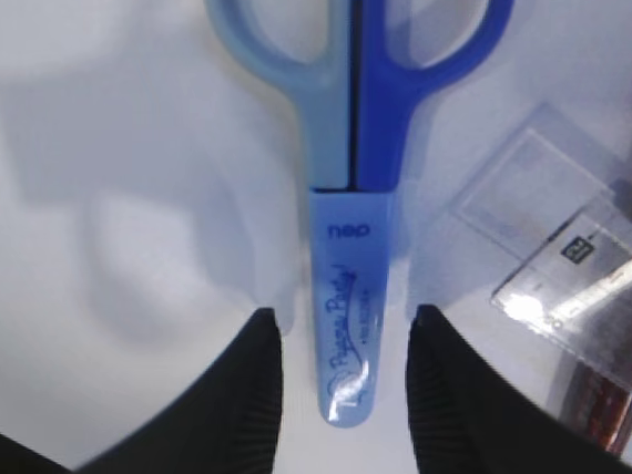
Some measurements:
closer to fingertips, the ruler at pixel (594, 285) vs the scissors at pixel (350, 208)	the scissors
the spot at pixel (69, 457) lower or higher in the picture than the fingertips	lower
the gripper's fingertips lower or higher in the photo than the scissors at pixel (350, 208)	lower
